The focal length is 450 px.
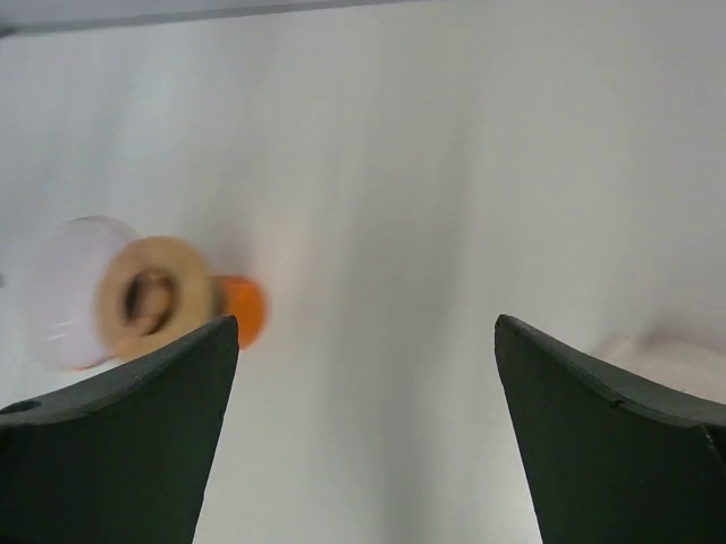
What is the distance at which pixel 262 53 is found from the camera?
585 millimetres

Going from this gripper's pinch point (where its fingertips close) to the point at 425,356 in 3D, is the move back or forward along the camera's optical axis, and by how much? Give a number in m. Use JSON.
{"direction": "forward", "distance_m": 0.312}

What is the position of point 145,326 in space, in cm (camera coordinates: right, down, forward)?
(-19.6, 4.6, 39.0)

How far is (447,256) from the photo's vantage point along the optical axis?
1.557 ft

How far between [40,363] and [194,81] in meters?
0.434

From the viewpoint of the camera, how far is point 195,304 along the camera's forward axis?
0.381 metres

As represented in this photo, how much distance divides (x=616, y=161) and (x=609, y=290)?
0.134 meters

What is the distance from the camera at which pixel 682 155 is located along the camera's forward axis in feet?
1.423

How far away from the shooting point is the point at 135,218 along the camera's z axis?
59.0 cm

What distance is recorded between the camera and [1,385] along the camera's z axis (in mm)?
595

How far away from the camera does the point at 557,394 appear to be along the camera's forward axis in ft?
0.326

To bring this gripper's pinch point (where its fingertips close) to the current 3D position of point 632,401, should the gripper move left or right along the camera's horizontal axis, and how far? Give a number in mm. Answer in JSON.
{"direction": "right", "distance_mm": 47}

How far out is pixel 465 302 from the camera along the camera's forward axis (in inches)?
18.15

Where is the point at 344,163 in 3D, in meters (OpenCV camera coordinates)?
(-0.028, -0.132, 0.526)

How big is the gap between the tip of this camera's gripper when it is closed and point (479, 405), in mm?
330

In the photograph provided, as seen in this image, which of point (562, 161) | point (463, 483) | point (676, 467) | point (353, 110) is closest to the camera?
point (676, 467)

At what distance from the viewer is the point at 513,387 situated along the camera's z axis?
13.0cm

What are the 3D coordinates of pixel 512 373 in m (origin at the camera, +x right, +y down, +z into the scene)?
(0.043, 0.029, 0.131)

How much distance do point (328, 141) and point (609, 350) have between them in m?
0.382

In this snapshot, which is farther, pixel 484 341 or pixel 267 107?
pixel 267 107

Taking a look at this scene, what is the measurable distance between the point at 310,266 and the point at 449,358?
0.187 meters

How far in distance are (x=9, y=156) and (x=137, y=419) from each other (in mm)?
802

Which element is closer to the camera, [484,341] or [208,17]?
[484,341]

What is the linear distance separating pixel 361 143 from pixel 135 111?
34.5 centimetres

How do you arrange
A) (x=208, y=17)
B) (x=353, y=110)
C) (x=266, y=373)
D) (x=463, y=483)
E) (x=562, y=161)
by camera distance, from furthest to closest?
(x=208, y=17)
(x=353, y=110)
(x=266, y=373)
(x=562, y=161)
(x=463, y=483)

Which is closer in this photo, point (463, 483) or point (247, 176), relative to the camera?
point (463, 483)

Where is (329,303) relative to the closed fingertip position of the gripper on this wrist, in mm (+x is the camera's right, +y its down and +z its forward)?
(-42, 14, 349)
